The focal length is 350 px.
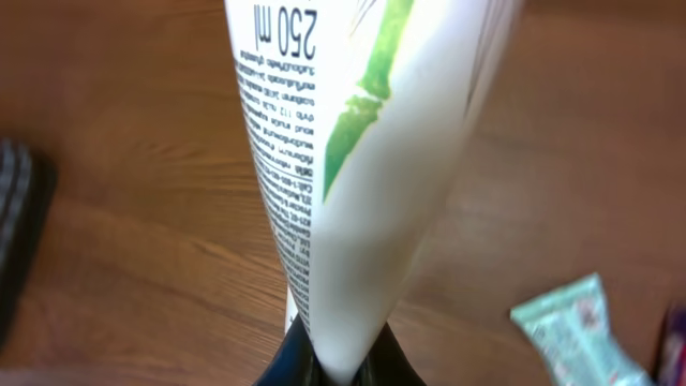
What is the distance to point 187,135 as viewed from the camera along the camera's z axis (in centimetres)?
51.8

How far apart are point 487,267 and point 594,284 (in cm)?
9.9

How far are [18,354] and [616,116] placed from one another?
0.866 m

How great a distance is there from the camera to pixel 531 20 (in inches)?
16.22

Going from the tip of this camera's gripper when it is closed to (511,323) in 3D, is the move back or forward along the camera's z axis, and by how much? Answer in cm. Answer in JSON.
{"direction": "forward", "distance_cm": 26.6}

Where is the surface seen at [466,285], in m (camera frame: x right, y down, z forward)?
(0.138, 0.103, 0.378)

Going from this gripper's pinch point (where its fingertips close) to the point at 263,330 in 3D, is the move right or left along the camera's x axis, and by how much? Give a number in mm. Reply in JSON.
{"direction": "left", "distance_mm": 95}

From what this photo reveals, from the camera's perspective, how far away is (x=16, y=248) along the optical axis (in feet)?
1.694

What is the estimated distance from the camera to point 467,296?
376mm

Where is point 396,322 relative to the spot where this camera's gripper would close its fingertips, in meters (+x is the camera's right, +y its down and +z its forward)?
(0.063, 0.112, 0.296)

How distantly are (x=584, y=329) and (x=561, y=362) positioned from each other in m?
0.041

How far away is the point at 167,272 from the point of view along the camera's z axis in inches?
19.00

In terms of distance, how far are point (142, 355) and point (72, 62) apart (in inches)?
20.48

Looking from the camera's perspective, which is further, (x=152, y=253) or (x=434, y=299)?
(x=152, y=253)

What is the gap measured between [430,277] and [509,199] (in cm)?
12.3

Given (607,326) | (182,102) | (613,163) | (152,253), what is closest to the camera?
(607,326)

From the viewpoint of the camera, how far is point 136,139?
542mm

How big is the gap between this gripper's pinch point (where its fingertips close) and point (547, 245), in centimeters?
34.8

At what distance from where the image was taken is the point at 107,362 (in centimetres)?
48.2

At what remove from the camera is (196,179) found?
498 mm

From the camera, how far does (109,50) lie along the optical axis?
595mm

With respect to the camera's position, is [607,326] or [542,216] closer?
[607,326]

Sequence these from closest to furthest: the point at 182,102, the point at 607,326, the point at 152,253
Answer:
the point at 607,326
the point at 152,253
the point at 182,102

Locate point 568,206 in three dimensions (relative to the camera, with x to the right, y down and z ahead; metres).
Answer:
(0.242, 0.016, 0.366)

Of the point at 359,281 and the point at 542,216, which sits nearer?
the point at 359,281

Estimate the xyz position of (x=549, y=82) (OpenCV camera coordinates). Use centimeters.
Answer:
(23.9, -12.5, 39.4)

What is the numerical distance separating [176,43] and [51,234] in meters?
0.366
